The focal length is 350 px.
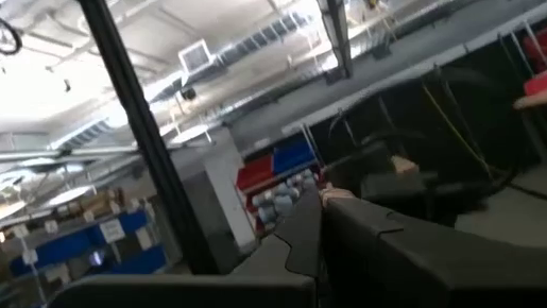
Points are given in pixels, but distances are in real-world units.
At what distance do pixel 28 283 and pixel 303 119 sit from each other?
346.0 cm

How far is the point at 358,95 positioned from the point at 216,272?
14.025 feet

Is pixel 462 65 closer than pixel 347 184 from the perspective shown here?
No

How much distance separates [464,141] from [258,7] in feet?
9.439

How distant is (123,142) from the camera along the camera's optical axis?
491.3 cm

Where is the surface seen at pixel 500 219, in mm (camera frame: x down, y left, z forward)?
(632, -2199, 3227)

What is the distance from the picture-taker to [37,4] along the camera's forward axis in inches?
103.28

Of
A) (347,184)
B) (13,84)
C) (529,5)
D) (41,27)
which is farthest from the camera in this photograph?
(529,5)

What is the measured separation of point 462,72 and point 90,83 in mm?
4369

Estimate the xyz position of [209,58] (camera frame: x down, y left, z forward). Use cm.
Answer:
(-112.7, 75.0, 405.9)

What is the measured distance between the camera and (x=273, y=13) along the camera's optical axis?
392.0 centimetres

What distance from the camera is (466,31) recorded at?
4.235 meters

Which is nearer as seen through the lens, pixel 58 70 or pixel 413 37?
pixel 58 70

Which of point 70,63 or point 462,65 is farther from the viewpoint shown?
point 462,65

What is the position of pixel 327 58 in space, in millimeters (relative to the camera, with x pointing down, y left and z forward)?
(-1323, -759, 4714)

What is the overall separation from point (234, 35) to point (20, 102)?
2.371m

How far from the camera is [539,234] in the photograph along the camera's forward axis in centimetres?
267.1

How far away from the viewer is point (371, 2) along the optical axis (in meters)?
4.109

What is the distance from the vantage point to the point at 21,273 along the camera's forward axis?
3.142m

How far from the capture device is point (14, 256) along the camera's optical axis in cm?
320.6

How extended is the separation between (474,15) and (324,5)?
2.648m

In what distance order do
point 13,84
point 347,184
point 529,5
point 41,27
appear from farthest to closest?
point 529,5 → point 13,84 → point 41,27 → point 347,184

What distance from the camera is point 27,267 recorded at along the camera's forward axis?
315.4 cm
